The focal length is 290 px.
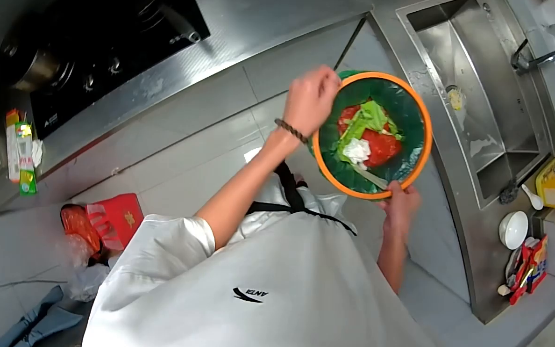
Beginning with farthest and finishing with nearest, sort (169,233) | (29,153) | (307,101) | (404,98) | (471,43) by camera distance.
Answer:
(471,43) → (29,153) → (404,98) → (307,101) → (169,233)

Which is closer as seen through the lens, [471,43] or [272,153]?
[272,153]

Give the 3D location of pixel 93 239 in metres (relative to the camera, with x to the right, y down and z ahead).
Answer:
(-0.967, 0.369, 1.279)

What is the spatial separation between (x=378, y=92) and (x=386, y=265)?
1.091ft

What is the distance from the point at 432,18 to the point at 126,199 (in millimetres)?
1635

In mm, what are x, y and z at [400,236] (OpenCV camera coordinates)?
(216, 113, 468)

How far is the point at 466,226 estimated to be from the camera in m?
0.78

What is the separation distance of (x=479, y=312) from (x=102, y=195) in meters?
1.97

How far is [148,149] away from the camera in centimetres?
134.5

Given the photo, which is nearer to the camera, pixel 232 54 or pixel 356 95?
pixel 356 95

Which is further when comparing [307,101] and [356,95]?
[356,95]

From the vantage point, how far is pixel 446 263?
3.113 feet

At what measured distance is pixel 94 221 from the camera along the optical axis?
123.9 cm

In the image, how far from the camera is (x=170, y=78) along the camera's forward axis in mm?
733

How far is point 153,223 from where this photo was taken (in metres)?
0.43

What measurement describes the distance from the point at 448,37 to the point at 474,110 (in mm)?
307

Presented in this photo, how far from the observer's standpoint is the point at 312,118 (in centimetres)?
44.1

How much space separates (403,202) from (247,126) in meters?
1.15

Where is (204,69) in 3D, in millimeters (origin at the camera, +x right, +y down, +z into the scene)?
(-199, -284, 737)

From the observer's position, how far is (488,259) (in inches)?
29.06

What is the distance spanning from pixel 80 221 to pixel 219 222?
49.95 inches

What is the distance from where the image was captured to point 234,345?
0.669 ft

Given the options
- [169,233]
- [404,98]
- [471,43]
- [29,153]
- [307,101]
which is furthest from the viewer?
[471,43]
